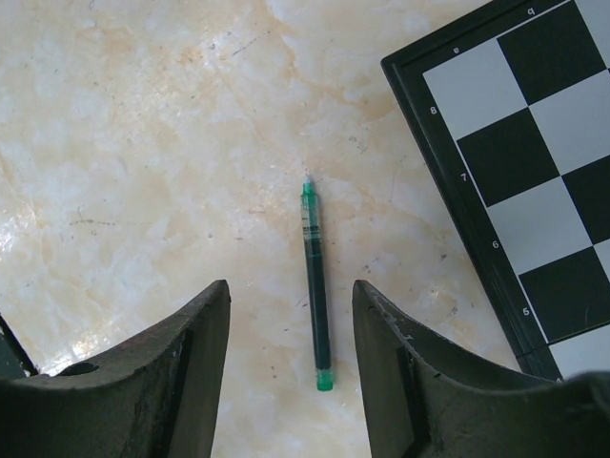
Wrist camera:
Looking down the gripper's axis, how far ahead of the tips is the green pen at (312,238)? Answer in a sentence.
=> The approach-axis offset between the TCP and the green pen at (312,238) is 6.3 cm.
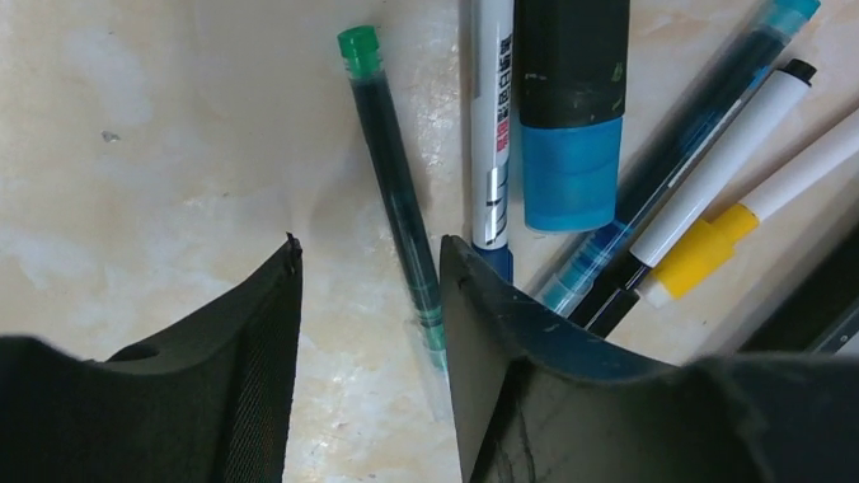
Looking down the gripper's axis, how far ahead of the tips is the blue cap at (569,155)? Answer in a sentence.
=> The approach-axis offset between the TCP and the blue cap at (569,155) is 1.5 cm.
